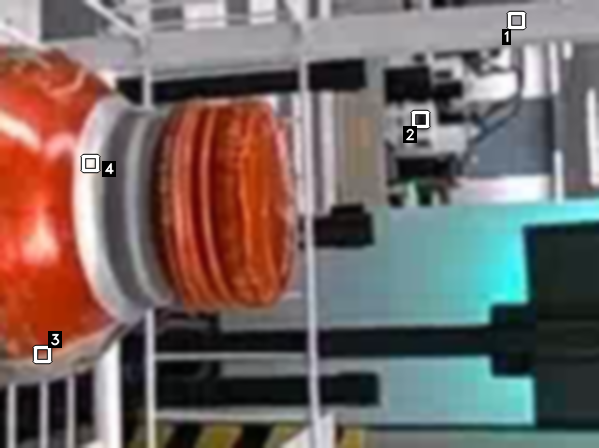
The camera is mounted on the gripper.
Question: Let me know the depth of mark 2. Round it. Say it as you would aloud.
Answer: eight hundred thirty-six centimetres

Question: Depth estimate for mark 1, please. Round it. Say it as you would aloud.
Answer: thirty-four centimetres

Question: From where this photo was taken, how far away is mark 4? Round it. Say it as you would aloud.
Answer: thirteen centimetres

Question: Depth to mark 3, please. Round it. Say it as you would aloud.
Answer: thirteen centimetres

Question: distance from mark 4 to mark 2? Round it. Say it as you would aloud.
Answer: eight hundred thirty-nine centimetres

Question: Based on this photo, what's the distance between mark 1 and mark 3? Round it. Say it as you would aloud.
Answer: twenty-seven centimetres

